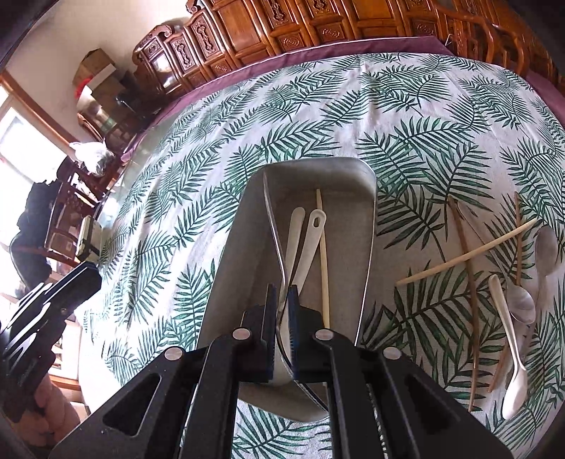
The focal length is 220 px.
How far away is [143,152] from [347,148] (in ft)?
2.322

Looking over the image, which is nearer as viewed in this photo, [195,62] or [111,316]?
[111,316]

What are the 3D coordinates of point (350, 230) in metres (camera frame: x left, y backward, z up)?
(-0.067, -0.204, 0.007)

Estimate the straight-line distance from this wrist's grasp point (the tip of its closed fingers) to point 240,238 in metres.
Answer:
0.091

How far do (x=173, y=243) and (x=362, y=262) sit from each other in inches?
10.61

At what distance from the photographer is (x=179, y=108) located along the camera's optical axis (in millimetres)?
1053

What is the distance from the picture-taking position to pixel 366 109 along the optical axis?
26.6cm

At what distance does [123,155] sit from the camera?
3.883 feet

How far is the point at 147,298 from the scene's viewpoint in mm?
287

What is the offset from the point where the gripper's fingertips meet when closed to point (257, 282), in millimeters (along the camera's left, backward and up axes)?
(26, -91, -10)

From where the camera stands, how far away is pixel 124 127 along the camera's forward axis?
1189 mm

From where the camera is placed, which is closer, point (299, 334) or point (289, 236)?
point (299, 334)

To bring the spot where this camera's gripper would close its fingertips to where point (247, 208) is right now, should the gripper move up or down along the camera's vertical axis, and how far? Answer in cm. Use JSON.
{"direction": "up", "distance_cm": 6.5}

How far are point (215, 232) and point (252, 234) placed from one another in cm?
8.4

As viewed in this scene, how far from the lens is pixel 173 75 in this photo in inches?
43.47

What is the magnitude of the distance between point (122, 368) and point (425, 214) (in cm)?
49.4

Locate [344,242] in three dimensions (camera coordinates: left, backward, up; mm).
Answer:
(-59, -202, -4)

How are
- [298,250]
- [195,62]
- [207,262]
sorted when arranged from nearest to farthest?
[298,250]
[207,262]
[195,62]

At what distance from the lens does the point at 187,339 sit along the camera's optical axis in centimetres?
22.6

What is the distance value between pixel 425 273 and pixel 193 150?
465mm

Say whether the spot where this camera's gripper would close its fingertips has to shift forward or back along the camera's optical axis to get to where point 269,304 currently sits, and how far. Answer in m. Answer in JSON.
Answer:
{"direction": "back", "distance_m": 0.028}

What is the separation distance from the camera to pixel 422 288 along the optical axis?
15.5 cm

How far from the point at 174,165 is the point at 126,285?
0.921 feet

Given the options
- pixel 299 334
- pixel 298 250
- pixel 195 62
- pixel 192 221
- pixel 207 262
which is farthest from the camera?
pixel 195 62

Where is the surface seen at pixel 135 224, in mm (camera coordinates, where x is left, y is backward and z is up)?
(322, -402, 31)

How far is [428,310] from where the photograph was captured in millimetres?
145
